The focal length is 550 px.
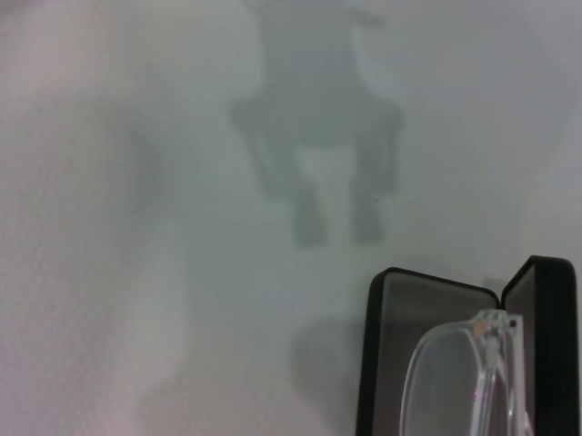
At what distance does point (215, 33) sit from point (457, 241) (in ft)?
0.588

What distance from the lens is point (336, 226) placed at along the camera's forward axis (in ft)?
0.963

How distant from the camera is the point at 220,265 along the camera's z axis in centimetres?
26.9

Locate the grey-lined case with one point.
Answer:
(409, 337)

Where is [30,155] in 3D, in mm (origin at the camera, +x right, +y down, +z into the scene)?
(-123, -30, 257)

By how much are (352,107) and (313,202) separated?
0.219 feet

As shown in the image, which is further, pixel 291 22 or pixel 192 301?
pixel 291 22

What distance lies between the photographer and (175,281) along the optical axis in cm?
26.0

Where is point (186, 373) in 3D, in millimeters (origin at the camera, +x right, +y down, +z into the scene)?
(-50, 69, 249)

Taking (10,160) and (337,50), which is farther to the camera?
(337,50)

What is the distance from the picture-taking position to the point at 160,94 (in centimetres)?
28.7

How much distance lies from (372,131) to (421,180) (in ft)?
0.132

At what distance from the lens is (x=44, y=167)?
25.8 cm

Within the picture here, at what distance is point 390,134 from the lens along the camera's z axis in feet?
1.059

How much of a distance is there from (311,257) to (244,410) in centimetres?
8.1

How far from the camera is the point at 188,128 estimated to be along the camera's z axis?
0.286 metres

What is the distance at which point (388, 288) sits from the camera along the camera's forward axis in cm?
27.6

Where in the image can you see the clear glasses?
(455, 376)
